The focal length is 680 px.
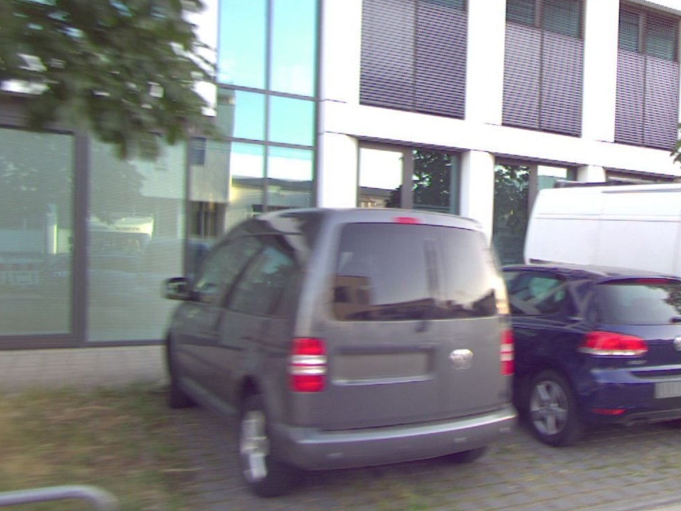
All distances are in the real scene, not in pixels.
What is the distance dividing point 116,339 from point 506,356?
7.47 metres

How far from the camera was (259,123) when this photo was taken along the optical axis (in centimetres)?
1115

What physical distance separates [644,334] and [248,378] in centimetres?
305

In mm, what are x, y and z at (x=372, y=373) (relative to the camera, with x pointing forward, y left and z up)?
(3983, -194, -668)

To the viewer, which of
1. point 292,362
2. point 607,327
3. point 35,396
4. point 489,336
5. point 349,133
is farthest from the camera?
point 349,133

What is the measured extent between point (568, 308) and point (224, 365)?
2759 millimetres

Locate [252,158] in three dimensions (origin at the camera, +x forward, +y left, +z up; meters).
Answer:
(11.21, 1.32, 1.47)

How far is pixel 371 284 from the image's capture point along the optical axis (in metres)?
4.14

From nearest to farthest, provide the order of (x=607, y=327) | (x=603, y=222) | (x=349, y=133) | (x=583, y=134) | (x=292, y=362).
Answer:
1. (x=292, y=362)
2. (x=607, y=327)
3. (x=603, y=222)
4. (x=349, y=133)
5. (x=583, y=134)

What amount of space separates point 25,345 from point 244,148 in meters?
4.04

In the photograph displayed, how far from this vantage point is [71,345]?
1008 cm

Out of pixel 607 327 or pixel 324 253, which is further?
pixel 607 327

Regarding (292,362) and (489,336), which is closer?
(292,362)

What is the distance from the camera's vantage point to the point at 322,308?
13.1 ft

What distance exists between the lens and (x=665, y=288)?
536 cm

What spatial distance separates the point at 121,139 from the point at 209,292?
1701mm

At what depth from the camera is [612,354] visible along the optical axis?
16.6ft

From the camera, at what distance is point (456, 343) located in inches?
167

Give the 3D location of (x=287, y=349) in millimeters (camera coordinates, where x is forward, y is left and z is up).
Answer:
(3995, 289, -523)

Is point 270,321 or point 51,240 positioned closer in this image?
point 270,321

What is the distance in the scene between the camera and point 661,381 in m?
5.01

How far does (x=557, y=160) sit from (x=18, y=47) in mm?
10852

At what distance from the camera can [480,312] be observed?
4.34 metres
